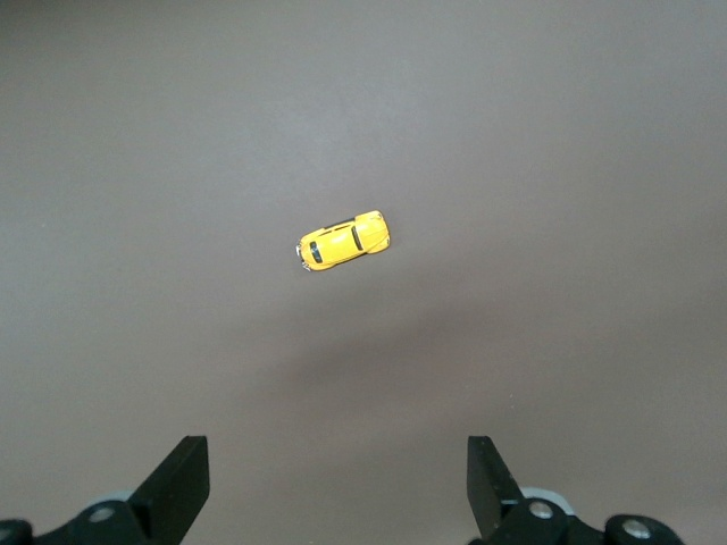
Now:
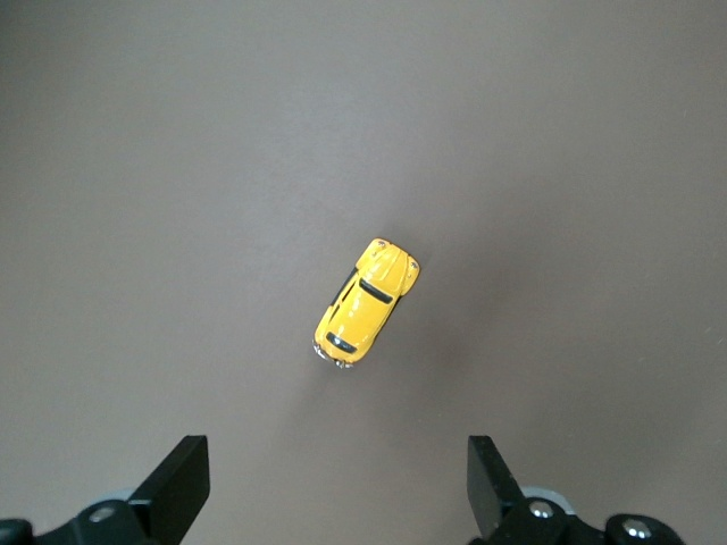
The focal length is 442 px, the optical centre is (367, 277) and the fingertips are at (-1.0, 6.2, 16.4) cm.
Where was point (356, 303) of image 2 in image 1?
[341, 237]
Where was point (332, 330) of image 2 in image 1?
[316, 242]
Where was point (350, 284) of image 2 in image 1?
[344, 225]
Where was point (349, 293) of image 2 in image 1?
[341, 229]
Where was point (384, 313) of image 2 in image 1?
[353, 254]
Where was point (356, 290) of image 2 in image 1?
[346, 230]
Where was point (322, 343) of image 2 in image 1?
[303, 245]
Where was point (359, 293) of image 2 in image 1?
[347, 233]
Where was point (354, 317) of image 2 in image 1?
[335, 244]
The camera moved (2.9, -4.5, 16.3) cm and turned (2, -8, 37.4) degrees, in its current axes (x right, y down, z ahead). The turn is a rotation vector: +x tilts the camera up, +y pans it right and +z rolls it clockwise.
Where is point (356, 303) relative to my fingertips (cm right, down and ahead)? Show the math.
Same point in image 1: (341, 237)
Lens distortion: small
Corrected for the turn = (341, 237) rotated by (-2, 8, -37.4) degrees = (384, 256)
Shift in y = 256 − 303 = -47 px
Pixels from centre = 256 − 277 = -21 px
Depth = (focal length × move down − pixels from centre × move ahead) ÷ shift = (442 × (-4.5) − (-21) × 16.3) ÷ (-47) = (-1989 − (-342.3)) ÷ (-47) = -1646.7 ÷ (-47) = 35.0 cm
Right of the camera = (x − centre x) × depth ÷ focal length = (356 − 367) × 35.0 ÷ 442 = -0.9 cm
Down from the camera = (y − centre y) × depth ÷ focal length = (303 − 277) × 35.0 ÷ 442 = 2.1 cm
From the fingertips = (right, down, depth) − fingertips = (-0.9, 2.1, 35.0) − (-1.0, 6.2, 16.4) = (0.1, -4.1, 18.6) cm
Would closing now pinch that exact spot? no
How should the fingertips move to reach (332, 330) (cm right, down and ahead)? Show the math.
Same point in image 1: (316, 242)
Lens distortion: small
Corrected for the turn = (316, 242) rotated by (-2, 8, -37.4) degrees = (368, 275)
Shift in y = 275 − 330 = -55 px
Pixels from centre = 275 − 277 = -2 px
Depth = (focal length × move down − pixels from centre × move ahead) ÷ shift = (442 × (-4.5) − (-2) × 16.3) ÷ (-55) = (-1989 − (-32.6)) ÷ (-55) = -1956.4 ÷ (-55) = 35.6 cm
Right of the camera = (x − centre x) × depth ÷ focal length = (332 − 367) × 35.6 ÷ 442 = -2.8 cm
Down from the camera = (y − centre y) × depth ÷ focal length = (330 − 277) × 35.6 ÷ 442 = 4.3 cm
From the fingertips = (right, down, depth) − fingertips = (-2.8, 4.3, 35.6) − (-1.0, 6.2, 16.4) = (-1.8, -1.9, 19.2) cm
Would closing now pinch that exact spot? no
